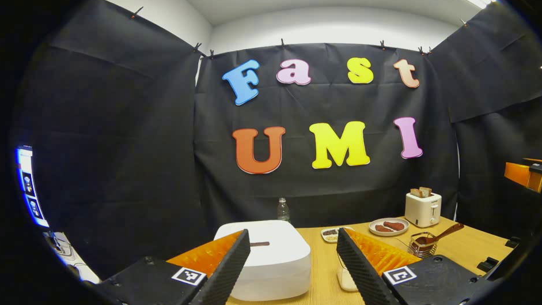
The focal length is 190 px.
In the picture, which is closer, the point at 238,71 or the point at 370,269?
the point at 370,269

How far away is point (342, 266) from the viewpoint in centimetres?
45.7

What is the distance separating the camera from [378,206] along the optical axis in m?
0.93

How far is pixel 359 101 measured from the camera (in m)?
1.05

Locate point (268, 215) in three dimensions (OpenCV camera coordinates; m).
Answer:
(-0.027, 0.433, 1.052)

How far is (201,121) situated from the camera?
3.803ft

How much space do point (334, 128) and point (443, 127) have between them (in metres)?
0.85

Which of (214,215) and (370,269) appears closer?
(370,269)

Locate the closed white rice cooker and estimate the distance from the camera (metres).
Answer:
[268,258], 0.309 metres

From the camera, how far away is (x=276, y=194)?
1.07 m

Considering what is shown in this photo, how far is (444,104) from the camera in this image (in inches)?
34.19

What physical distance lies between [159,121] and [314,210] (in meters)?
1.07

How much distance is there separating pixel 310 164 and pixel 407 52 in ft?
4.42

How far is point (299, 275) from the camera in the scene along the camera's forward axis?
301 mm

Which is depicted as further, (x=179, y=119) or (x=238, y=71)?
(x=238, y=71)

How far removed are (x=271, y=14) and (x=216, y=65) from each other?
1345 millimetres

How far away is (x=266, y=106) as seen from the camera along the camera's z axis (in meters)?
1.16

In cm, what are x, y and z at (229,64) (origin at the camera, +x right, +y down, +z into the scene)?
(-33.3, -73.3, 120.9)
